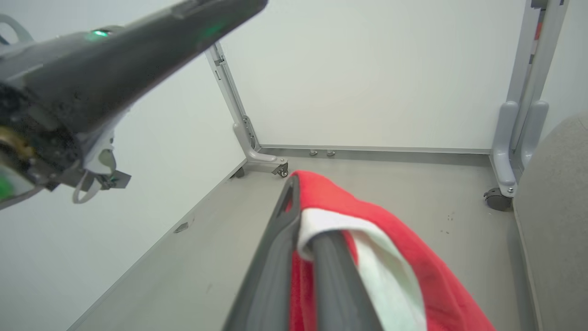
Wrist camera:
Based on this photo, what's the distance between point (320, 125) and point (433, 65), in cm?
42.8 centimetres
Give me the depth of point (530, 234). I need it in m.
0.379 metres
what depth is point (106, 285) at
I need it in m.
0.624 metres
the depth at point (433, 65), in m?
0.641 metres
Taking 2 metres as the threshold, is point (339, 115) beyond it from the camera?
No
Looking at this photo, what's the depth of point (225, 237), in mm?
797 millimetres
